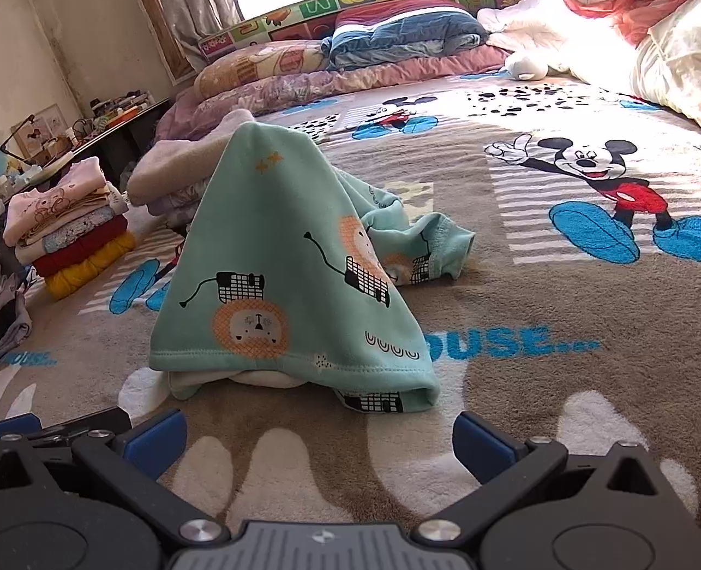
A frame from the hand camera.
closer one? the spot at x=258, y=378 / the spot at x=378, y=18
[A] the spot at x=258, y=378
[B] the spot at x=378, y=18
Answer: [A] the spot at x=258, y=378
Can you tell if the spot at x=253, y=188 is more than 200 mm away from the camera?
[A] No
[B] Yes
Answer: [B] Yes
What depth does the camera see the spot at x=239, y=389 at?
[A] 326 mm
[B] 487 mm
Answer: [A] 326 mm
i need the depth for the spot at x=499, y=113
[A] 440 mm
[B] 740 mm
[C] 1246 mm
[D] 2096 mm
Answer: [B] 740 mm
